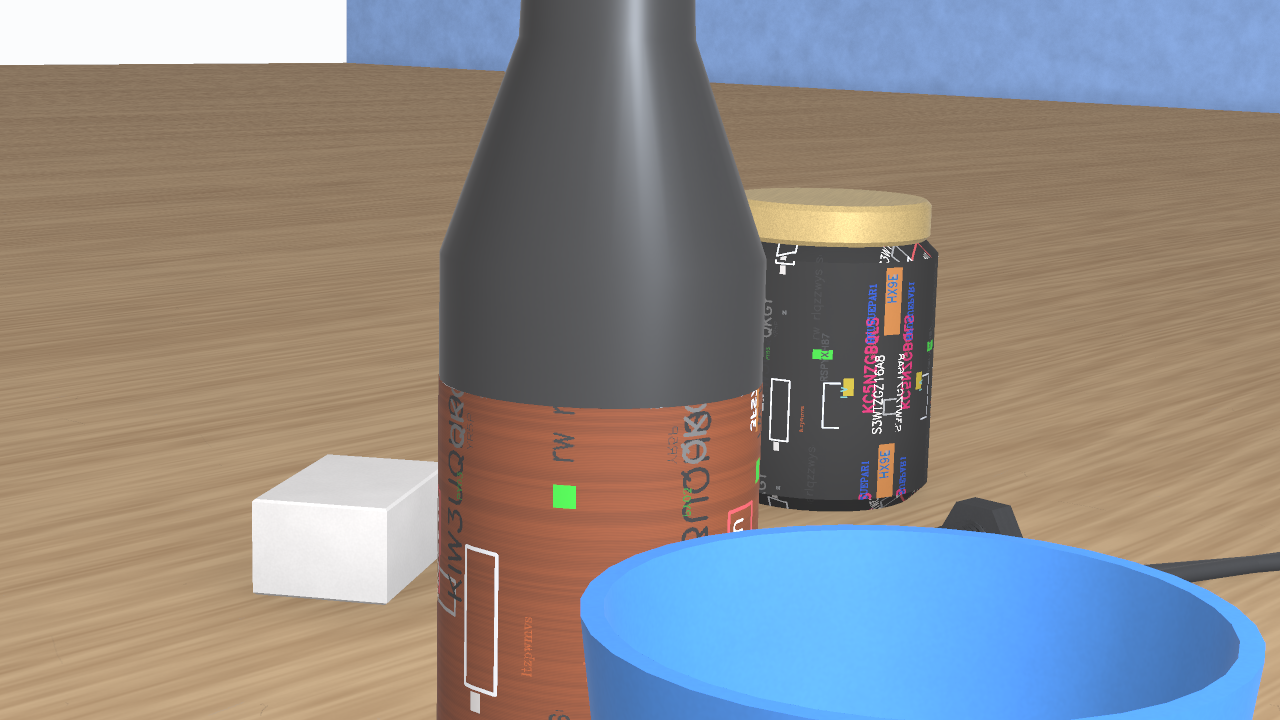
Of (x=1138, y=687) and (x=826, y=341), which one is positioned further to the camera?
(x=826, y=341)

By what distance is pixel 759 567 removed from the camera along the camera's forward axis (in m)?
0.284

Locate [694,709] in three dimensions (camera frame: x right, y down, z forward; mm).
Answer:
(6, 39, 219)

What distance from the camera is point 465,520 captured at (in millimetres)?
351

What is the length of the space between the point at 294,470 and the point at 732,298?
0.462m

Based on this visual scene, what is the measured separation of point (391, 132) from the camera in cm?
280.7

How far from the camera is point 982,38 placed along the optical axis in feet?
14.717

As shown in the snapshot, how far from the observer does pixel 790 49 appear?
4.847 metres

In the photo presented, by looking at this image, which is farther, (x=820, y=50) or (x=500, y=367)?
(x=820, y=50)

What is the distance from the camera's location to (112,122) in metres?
2.885

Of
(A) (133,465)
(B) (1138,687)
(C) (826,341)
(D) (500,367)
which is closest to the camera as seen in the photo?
(B) (1138,687)

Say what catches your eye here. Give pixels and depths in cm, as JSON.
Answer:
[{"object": "box", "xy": [346, 529], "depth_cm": 60.3}]

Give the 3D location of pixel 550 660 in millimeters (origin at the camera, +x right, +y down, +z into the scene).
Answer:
(-16, 53, 345)

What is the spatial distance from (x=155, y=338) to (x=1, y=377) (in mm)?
128

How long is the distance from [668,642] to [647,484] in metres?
0.069

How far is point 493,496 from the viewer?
1.132 ft

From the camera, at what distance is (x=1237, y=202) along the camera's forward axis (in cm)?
202.3

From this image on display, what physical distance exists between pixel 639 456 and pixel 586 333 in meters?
0.023
